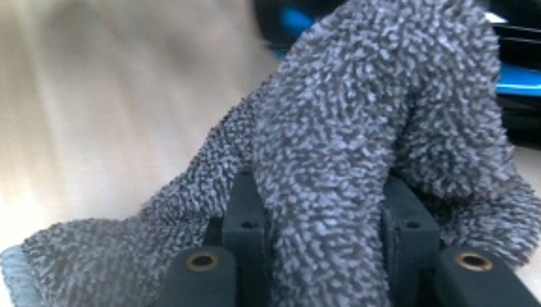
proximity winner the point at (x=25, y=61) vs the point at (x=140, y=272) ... the point at (x=140, y=272)
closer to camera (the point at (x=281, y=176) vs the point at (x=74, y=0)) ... the point at (x=281, y=176)
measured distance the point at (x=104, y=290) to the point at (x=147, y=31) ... 11.9 cm
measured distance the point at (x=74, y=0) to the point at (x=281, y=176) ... 16.5 cm
